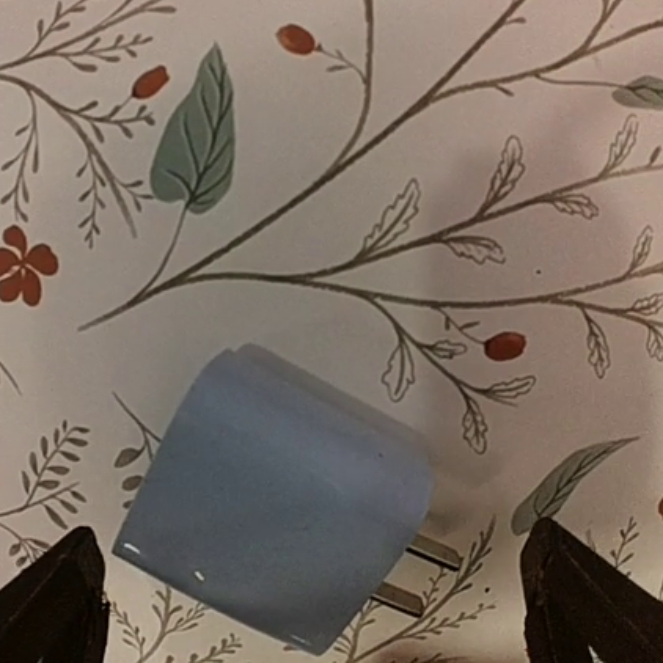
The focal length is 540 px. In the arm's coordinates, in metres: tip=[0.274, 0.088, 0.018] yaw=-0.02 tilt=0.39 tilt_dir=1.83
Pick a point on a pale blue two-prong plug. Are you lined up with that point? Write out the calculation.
Pale blue two-prong plug: pixel (275, 498)
Going straight down, the gripper lands at: (313, 559)
Gap right in the picture: about -0.004 m
Gap up in the picture: about 0.020 m
Picture right, in the arm's axes = (cos(yaw), sin(yaw)) = (cos(-0.02), sin(-0.02)) = (1.000, -0.020)
Picture up, in the arm's axes = (-sin(yaw), cos(yaw)) = (0.020, 1.000)
Move = gap right * picture right + gap up * picture up = -0.004 * (1.000, -0.020) + 0.020 * (0.020, 1.000) = (-0.004, 0.020) m
New position = tip + move = (0.274, 0.088) + (-0.004, 0.020) = (0.270, 0.108) m
Length of the move = sqrt((-0.004)^2 + 0.020^2) = 0.02040 m
Lined up (within 0.02 m)? 0.02040 >= 0.02, so no
